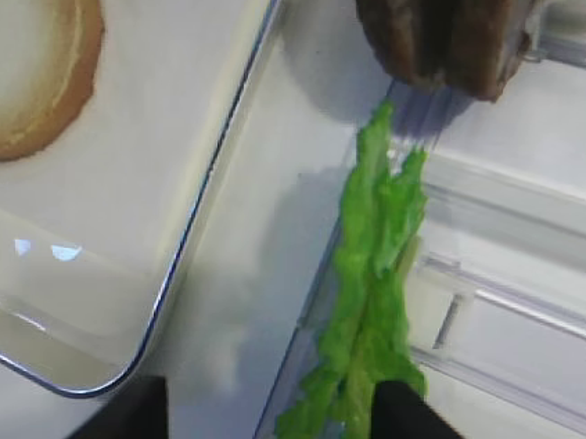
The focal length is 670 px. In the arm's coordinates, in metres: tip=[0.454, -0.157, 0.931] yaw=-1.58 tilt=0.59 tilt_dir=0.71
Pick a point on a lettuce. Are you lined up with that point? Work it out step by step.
Lettuce: pixel (365, 326)
Where the gripper would land: (414, 366)
Error right in the picture ≈ 0.008 m (as if seen from straight overhead; perspective puts the point's pixel left of the landing spot)
Error up in the picture ≈ 0.015 m
Picture right, in the arm's axes = (cos(yaw), sin(yaw)) = (cos(-1.58), sin(-1.58)) = (-0.009, -1.000)
Picture up, in the arm's axes = (-sin(yaw), cos(yaw)) = (1.000, -0.009)
Move = error right × picture right + error up × picture up = 0.008 × (-0.009, -1.000) + 0.015 × (1.000, -0.009) = (0.015, -0.008) m
New position = tip + move = (0.454, -0.157) + (0.015, -0.008) = (0.469, -0.165) m
Distance to move = √(0.015² + (-0.008)²) = 0.017 m
Lined up (within 0.02 m)? 0.017 < 0.02, so yes
